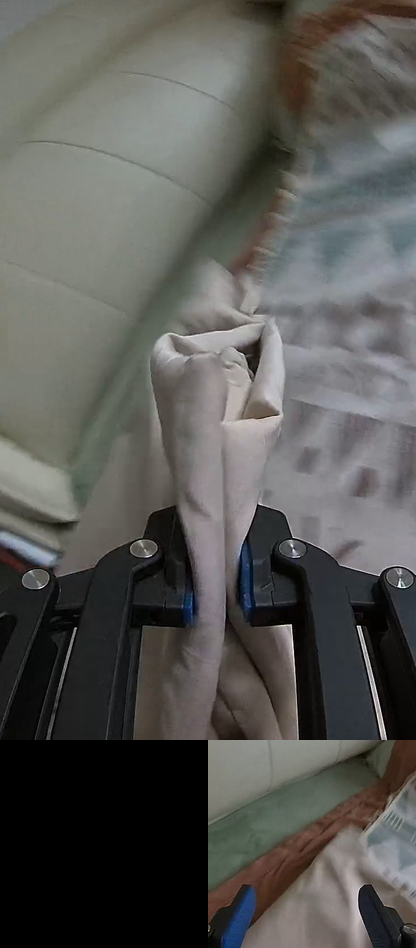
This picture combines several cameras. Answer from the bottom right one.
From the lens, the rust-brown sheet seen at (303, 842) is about 14 inches away.
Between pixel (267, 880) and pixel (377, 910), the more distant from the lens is pixel (267, 880).
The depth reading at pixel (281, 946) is 8 inches.
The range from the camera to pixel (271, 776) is 14 inches.
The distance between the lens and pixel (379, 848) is 15 inches.
